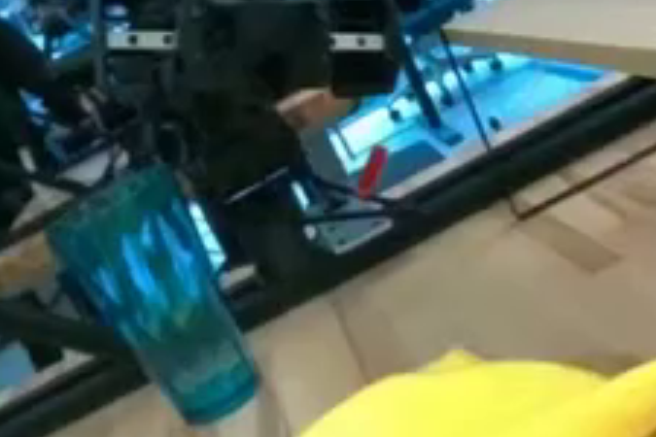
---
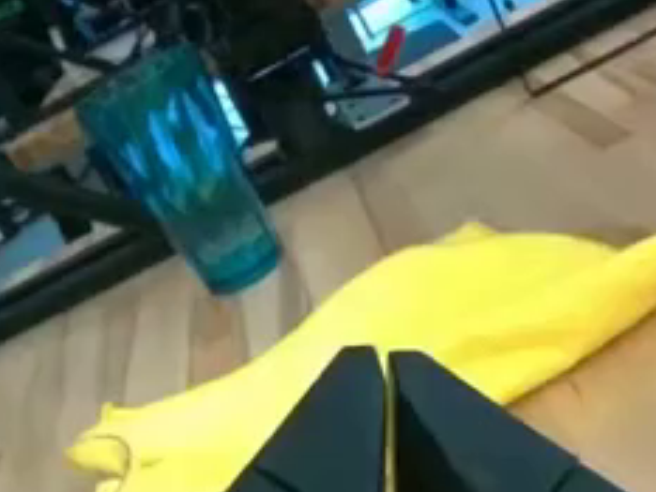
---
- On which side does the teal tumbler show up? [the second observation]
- Left.
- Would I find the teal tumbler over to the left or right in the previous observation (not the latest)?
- Left.
